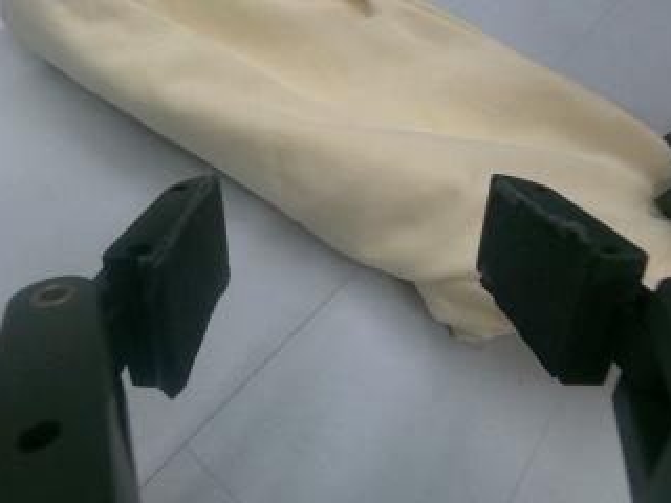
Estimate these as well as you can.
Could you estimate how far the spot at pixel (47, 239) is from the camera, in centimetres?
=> 16.1 centimetres
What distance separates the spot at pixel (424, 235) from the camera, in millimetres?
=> 173 millimetres
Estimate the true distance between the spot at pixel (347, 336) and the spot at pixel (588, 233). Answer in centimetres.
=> 10.4 centimetres
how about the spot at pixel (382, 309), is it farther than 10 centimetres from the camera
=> Yes
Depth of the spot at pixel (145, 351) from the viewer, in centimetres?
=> 8.0 centimetres
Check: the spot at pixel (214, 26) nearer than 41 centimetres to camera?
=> Yes
